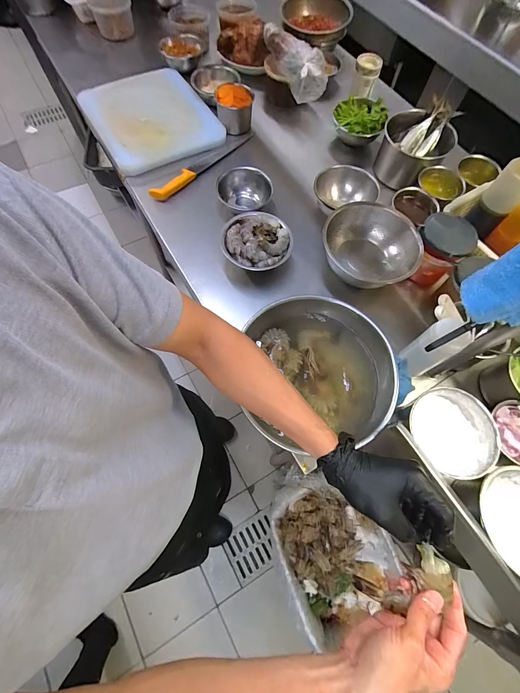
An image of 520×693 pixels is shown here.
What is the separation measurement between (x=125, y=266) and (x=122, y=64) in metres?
1.400

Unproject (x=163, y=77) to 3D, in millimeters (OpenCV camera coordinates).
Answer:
(-330, -926, 1052)

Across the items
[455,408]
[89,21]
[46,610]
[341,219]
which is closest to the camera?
[46,610]

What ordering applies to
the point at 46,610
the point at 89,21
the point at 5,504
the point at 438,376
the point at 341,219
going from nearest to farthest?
the point at 5,504, the point at 46,610, the point at 438,376, the point at 341,219, the point at 89,21

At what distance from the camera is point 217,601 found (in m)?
1.189

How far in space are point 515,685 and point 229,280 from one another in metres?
1.739

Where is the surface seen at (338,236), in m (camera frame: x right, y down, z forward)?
(0.203, -0.285, 0.793)

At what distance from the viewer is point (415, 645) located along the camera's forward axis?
0.292 metres

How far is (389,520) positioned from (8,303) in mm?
404

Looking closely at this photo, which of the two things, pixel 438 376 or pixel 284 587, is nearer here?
pixel 438 376

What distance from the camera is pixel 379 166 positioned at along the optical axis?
935mm

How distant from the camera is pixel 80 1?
46.62 inches

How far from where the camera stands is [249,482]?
1381 millimetres

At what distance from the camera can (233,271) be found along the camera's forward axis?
31.34 inches

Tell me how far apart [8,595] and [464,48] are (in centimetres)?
70.4

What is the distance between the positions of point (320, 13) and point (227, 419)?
5.688ft

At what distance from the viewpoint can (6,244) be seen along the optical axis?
20.6 centimetres

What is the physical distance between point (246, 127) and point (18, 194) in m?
1.070

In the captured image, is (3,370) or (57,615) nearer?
(3,370)

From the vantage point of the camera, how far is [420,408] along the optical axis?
65.4 centimetres

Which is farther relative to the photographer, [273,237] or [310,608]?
[310,608]

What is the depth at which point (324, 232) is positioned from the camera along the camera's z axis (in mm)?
757

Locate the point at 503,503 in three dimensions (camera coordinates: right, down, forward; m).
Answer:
(0.417, 0.269, 0.523)
